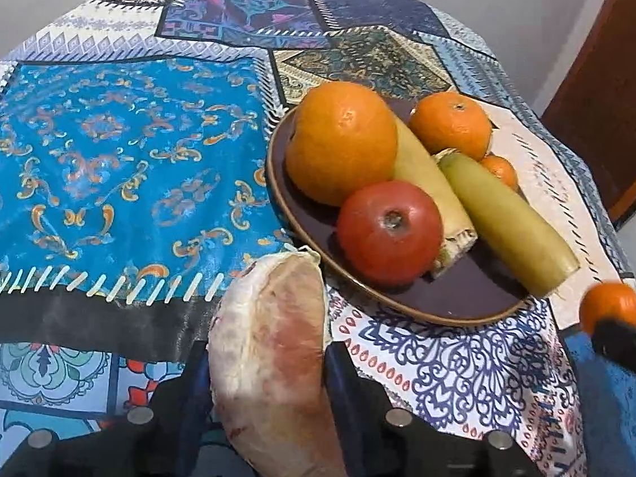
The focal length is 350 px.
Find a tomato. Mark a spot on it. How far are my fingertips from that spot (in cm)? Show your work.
Where the fingertips would meet: at (271, 354), depth ≈ 13.1 cm
Tomato: at (388, 223), depth ≈ 13.7 cm
Forward = object depth - fingertip depth = 13.7 - 13.1 = 0.6 cm
Right of the fingertips ≈ 4.8 cm
Down from the fingertips ≈ -5.1 cm
Total distance = √(forward² + right² + down²) = √(0.6² + 4.8² + (-5.1)²) = 7.0 cm
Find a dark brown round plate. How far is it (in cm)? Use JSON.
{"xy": [476, 292], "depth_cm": 17.2}
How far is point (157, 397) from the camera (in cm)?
8.8
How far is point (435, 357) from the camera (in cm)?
15.7
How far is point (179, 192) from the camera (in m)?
0.183
